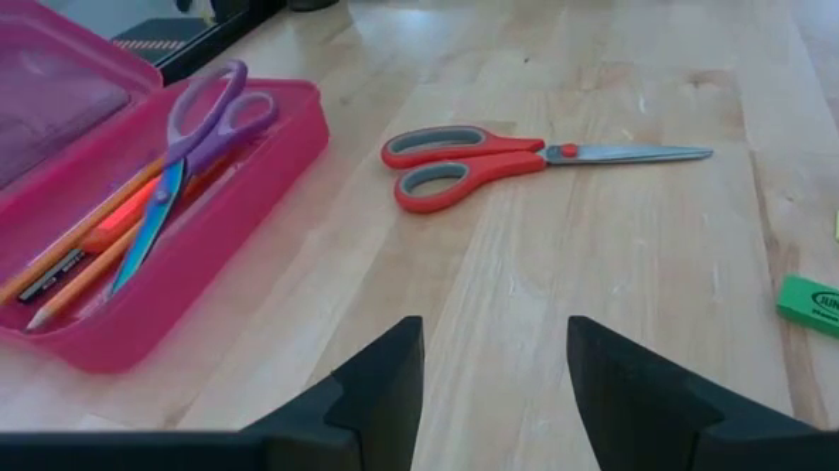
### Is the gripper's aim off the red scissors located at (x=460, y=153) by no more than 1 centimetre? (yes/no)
no

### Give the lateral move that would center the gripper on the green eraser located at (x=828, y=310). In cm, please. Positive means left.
-13.7

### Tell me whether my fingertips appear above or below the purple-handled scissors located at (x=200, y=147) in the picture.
below

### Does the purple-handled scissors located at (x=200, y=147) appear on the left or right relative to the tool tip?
left

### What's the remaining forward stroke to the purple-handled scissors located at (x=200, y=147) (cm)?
18.6

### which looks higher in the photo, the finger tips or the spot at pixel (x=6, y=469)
the finger tips

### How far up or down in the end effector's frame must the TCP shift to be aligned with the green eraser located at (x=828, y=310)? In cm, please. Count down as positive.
2.5

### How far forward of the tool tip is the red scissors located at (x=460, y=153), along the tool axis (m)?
0.190

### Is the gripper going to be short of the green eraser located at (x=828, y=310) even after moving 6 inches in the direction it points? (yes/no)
no

